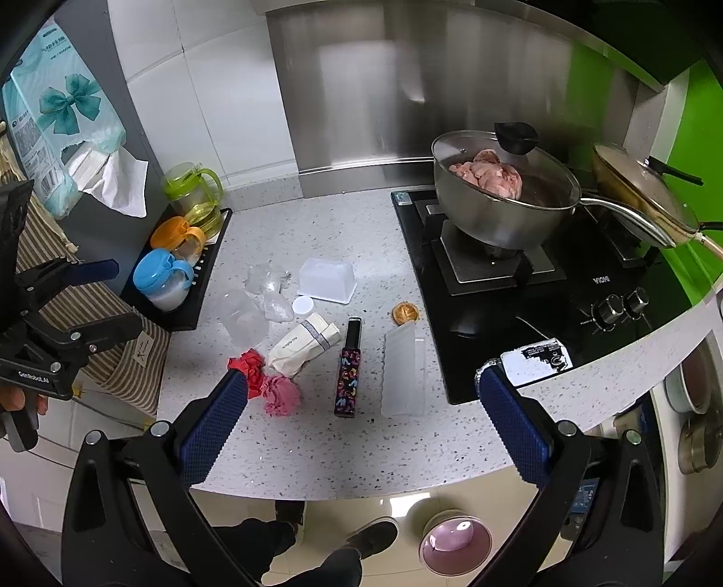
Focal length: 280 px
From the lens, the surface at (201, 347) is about 0.37 metres away.
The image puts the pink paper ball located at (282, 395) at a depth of 0.28 metres.
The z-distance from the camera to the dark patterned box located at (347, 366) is 0.32 metres.
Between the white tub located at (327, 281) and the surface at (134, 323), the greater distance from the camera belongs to the white tub located at (327, 281).
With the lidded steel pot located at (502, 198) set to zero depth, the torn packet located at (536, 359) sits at 0.04 metres.
